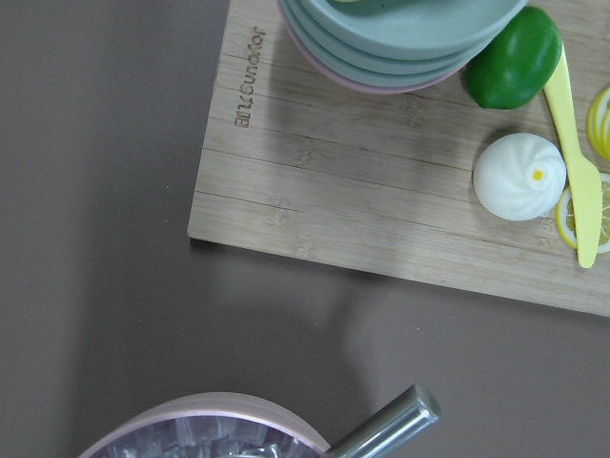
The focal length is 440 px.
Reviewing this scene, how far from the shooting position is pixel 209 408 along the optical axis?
0.246m

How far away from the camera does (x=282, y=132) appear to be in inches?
12.31

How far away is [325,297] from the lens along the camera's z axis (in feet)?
1.096

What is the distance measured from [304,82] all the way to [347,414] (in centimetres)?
25.0

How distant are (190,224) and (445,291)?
19.7 centimetres

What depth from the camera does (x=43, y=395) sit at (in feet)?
1.095

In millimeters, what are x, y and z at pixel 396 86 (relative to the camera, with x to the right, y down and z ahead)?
(51, -80, 251)

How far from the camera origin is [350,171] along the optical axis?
1.034ft

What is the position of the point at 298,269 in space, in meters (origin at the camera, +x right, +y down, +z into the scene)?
(-0.006, 0.032, 0.333)

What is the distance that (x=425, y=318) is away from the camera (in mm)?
336

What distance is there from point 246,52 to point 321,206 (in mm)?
120

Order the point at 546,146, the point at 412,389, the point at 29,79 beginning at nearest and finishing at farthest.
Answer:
the point at 412,389, the point at 546,146, the point at 29,79

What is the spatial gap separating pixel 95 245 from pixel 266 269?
128mm

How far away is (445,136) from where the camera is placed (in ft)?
1.036

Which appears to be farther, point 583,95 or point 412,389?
point 583,95

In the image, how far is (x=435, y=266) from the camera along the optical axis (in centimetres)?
32.1

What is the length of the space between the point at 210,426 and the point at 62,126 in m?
0.237

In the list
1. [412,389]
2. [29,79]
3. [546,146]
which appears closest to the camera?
[412,389]

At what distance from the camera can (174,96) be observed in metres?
0.325

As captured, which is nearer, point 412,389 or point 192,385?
point 412,389

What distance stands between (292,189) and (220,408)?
5.92 inches

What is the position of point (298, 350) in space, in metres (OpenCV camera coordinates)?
(-0.006, 0.094, 0.336)
